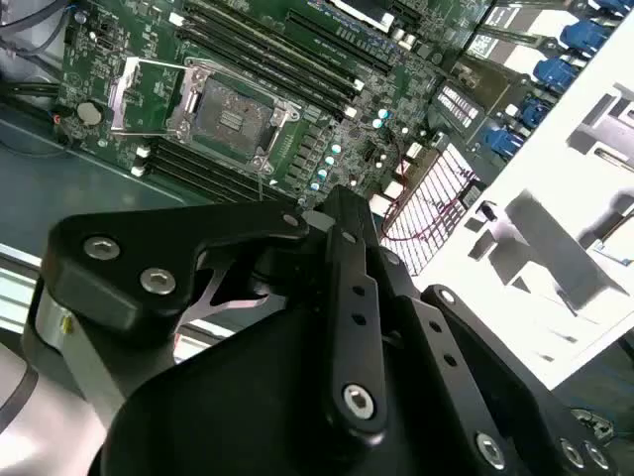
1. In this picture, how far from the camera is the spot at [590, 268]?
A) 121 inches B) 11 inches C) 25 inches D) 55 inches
B) 11 inches
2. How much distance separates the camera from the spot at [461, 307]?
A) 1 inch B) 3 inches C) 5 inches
C) 5 inches
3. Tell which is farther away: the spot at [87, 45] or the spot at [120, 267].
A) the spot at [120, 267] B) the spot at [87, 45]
B) the spot at [87, 45]
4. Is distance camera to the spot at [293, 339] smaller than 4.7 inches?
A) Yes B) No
A) Yes
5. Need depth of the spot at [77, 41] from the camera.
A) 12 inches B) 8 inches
A) 12 inches
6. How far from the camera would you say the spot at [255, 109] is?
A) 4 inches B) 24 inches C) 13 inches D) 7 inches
C) 13 inches
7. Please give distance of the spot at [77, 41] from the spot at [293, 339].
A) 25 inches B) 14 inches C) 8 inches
B) 14 inches
